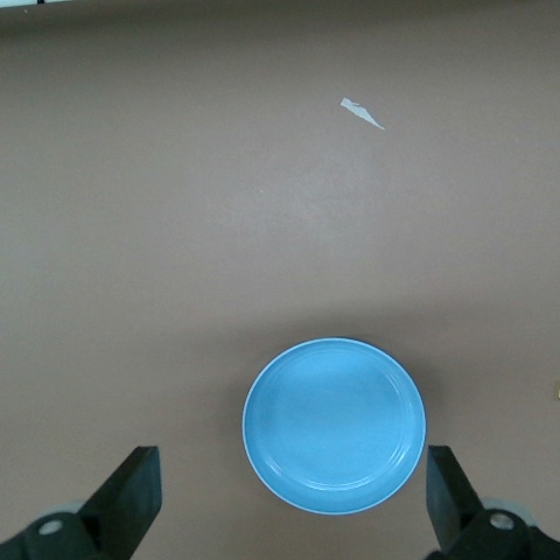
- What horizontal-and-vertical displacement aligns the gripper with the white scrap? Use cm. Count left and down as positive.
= (-4.4, -22.2)
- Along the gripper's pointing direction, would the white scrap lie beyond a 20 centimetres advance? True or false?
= true
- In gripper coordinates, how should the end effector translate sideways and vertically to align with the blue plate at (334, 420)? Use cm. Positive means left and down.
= (-2.2, 11.8)
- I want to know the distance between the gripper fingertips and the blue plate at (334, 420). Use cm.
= 35.2
